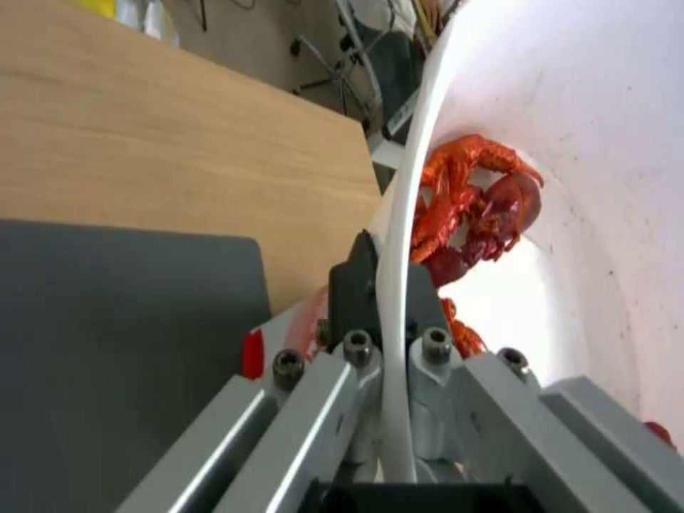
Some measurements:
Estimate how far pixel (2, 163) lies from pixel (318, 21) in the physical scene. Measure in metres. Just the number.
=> 2.449
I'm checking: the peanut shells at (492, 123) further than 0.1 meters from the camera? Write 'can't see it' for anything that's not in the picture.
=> can't see it
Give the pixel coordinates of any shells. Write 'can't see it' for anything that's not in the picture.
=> (470, 206)
